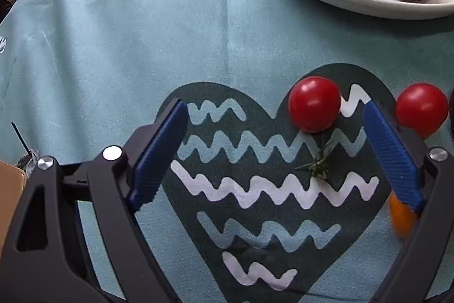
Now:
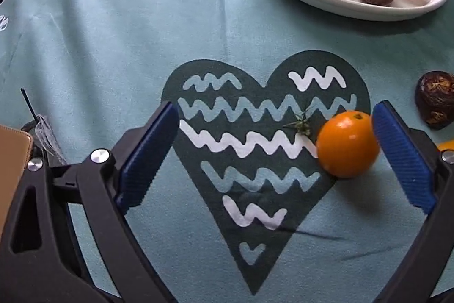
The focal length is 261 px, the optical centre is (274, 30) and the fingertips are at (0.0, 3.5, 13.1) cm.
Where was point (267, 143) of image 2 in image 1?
[275, 190]
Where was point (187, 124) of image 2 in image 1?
[181, 166]
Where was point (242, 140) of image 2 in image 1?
[245, 186]
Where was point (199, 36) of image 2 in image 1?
[196, 51]
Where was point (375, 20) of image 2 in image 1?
[409, 19]
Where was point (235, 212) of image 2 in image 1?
[236, 269]
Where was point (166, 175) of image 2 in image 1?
[159, 225]
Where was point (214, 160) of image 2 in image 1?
[212, 211]
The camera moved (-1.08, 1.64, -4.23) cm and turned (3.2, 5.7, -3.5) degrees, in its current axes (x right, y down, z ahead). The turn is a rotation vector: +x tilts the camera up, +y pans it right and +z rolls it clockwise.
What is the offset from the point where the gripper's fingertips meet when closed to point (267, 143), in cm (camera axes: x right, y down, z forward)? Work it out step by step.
In image 1: (275, 190)
Lens distortion: too large to triangulate
Depth by eye ≈ 14.9 cm
Right of the camera ≈ -0.4 cm
Down from the camera ≈ 6.9 cm
Offset = (right, down, depth) − fingertips = (-0.4, 6.9, 14.9) − (0.0, 3.5, 13.1) = (-0.4, 3.4, 1.8) cm
Would the fingertips close on that exact spot? no
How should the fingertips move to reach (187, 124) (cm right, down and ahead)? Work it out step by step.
In image 1: (181, 166)
Lens distortion: too large to triangulate
Depth by eye ≈ 15.3 cm
Right of the camera ≈ -5.6 cm
Down from the camera ≈ 6.0 cm
Offset = (right, down, depth) − fingertips = (-5.6, 6.0, 15.3) − (0.0, 3.5, 13.1) = (-5.6, 2.5, 2.2) cm
Would the fingertips close on that exact spot? no
